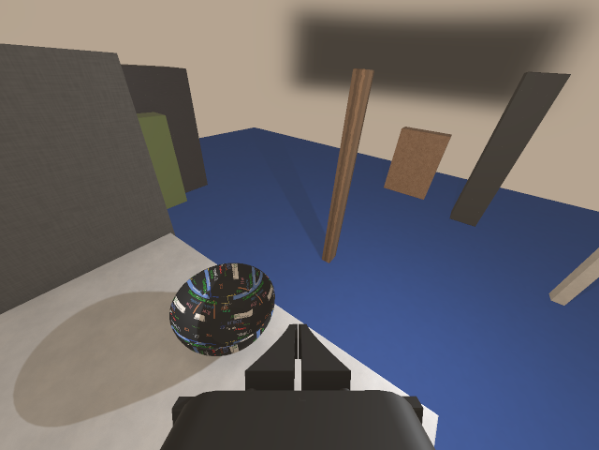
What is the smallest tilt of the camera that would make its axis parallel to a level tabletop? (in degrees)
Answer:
35 deg
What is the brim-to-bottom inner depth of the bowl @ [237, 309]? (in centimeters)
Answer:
8.3cm
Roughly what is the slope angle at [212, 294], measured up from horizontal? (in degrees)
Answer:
50 deg
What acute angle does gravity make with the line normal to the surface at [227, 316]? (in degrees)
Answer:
0 deg
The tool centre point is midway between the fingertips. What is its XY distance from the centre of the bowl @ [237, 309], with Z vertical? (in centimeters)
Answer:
21.8cm
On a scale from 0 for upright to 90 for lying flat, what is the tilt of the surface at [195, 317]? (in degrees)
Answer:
42 deg
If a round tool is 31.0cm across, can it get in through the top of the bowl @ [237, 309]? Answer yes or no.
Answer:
no
